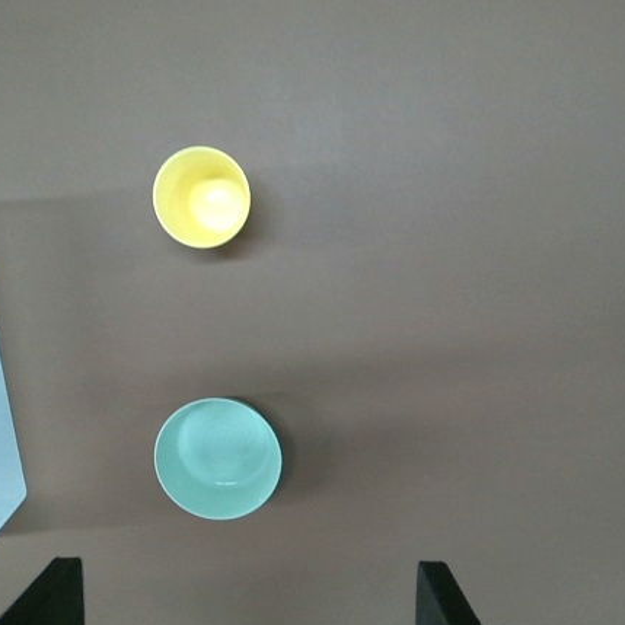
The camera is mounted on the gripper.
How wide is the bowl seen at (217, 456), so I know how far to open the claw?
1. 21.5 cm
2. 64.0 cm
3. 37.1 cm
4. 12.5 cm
4
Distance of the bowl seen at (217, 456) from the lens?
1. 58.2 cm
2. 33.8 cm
1
